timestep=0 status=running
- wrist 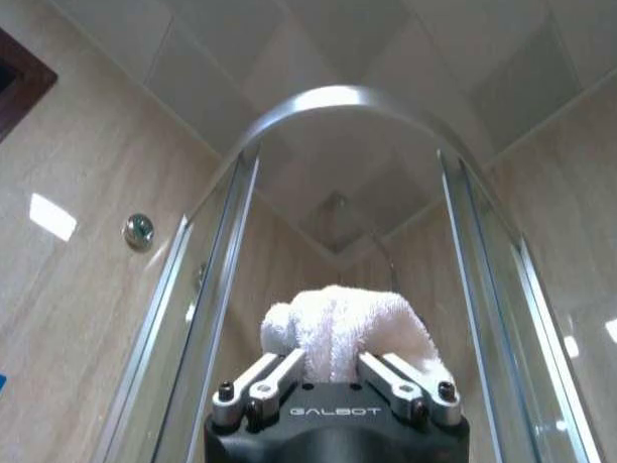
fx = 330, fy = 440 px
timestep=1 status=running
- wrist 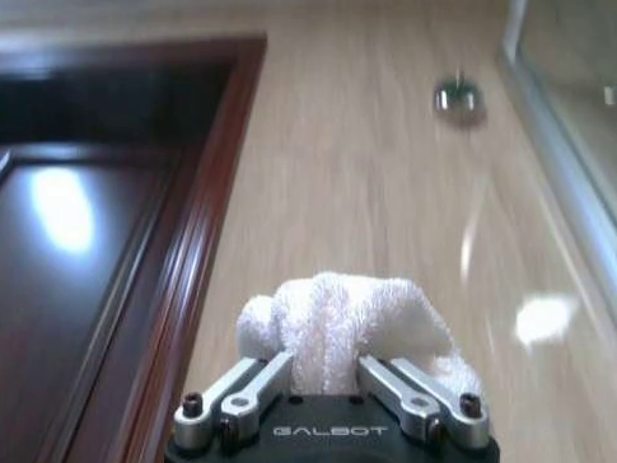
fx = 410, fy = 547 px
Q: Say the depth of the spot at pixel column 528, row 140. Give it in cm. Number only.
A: 74
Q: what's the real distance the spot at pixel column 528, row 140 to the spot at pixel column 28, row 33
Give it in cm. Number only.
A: 139
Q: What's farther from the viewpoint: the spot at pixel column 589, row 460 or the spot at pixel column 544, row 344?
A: spot at pixel column 544, row 344
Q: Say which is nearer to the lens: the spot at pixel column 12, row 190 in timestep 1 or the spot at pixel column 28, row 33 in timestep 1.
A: spot at pixel column 12, row 190 in timestep 1
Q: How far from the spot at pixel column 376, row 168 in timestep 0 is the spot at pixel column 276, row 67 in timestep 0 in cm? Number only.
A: 53
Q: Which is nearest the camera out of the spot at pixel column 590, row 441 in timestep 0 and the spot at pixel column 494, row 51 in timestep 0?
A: spot at pixel column 590, row 441 in timestep 0
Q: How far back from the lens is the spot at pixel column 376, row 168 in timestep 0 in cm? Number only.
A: 145
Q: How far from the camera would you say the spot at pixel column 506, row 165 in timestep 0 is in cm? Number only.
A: 131
